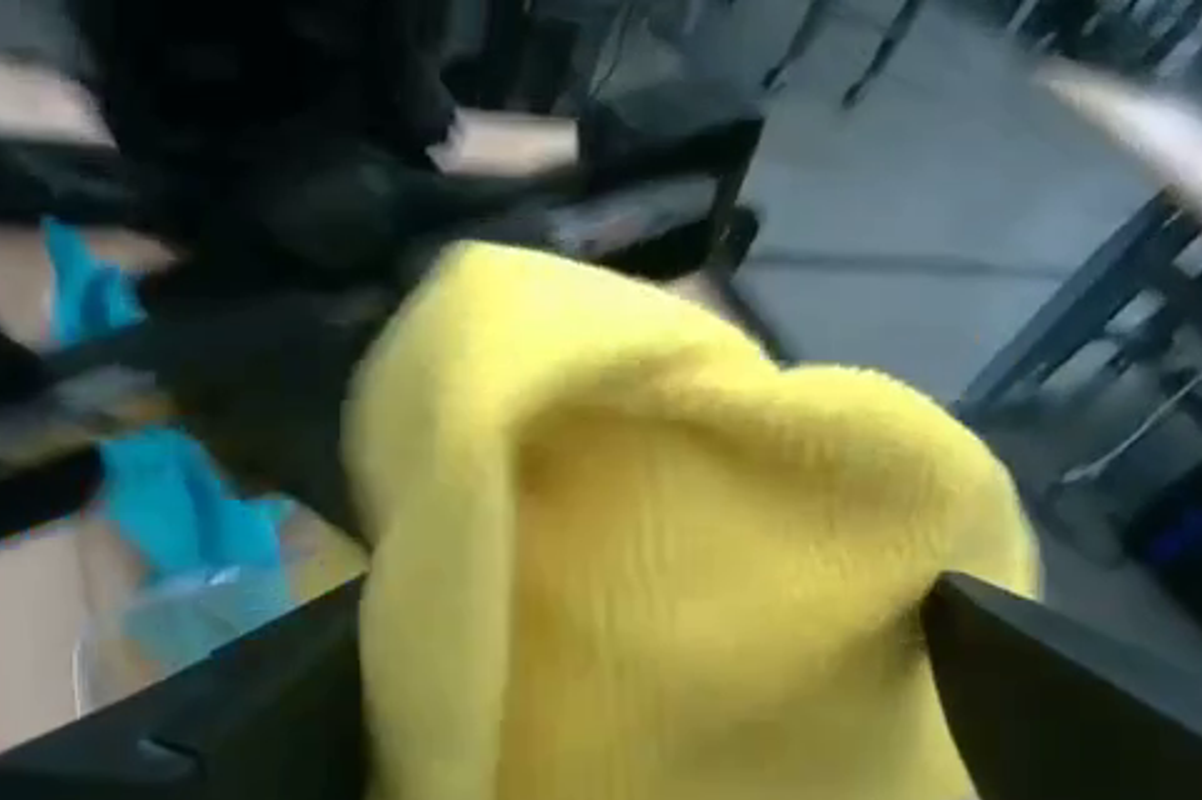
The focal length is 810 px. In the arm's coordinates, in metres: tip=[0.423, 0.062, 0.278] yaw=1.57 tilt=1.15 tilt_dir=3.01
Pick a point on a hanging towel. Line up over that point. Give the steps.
Hanging towel: at (650, 576)
Going straight down, the gripper lands at: (684, 592)
Error right in the picture ≈ -0.010 m
Error up in the picture ≈ -0.009 m
Picture right, in the arm's axes = (cos(yaw), sin(yaw)) = (cos(1.57), sin(1.57)) = (0.001, 1.000)
Picture up, in the arm's axes = (-sin(yaw), cos(yaw)) = (-1.000, 0.001)
Move = error right × picture right + error up × picture up = -0.010 × (0.001, 1.000) + (-0.009) × (-1.000, 0.001) = (0.009, -0.010) m
Target = tip + move = (0.423, 0.062) + (0.009, -0.010) = (0.432, 0.052) m
Distance to move = √(0.009² + (-0.010)²) = 0.013 m
Lined up before moving (within 0.02 m)? 0.013 < 0.02, so yes
